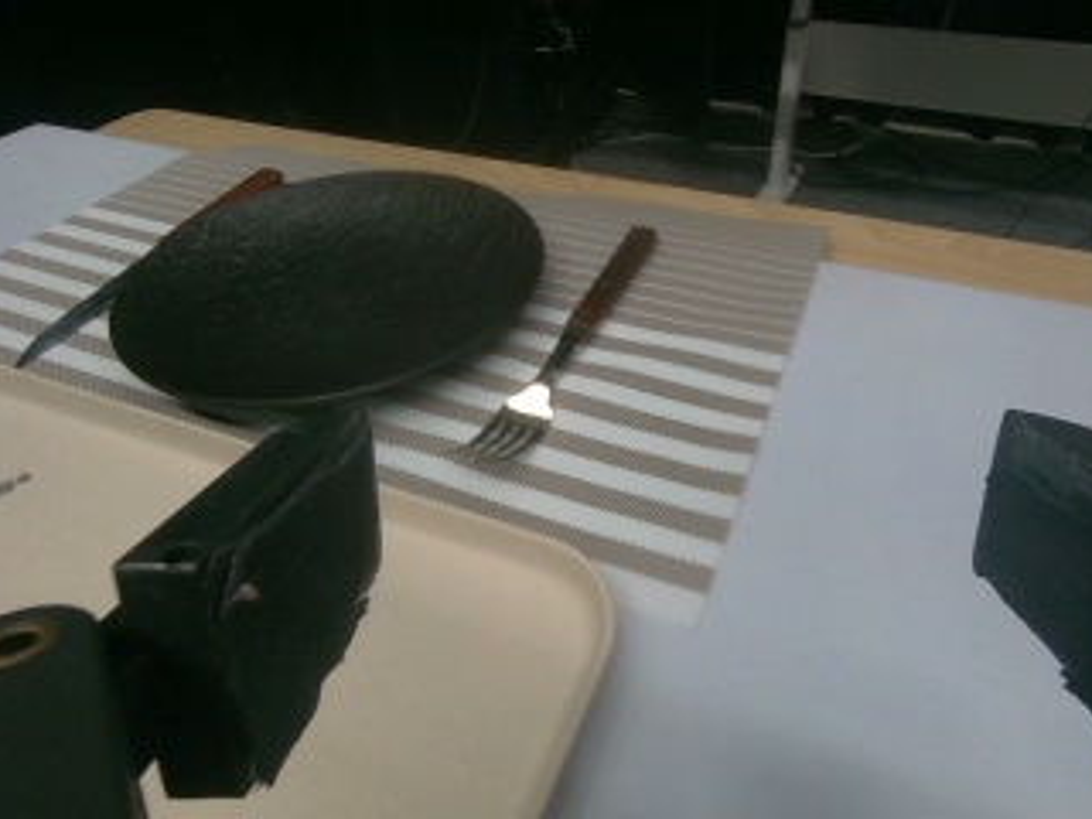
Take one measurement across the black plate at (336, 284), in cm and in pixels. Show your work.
True size: about 20.1 cm
Opposite edges: (125, 357), (529, 222)
Apparent size = sqrt((529 - 125)^2 + (357 - 222)^2) = 426 px
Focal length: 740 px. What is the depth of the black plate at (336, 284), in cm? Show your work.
Distance = focal length * true size / apparent size = 740 * 20.1 / 426 = 34.9 cm
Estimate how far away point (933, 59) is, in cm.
147.6
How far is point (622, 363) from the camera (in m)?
0.34
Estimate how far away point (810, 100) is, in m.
2.00
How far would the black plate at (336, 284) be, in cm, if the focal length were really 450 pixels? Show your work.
Distance = focal length * true size / apparent size = 450 * 20.1 / 426 = 21.2 cm
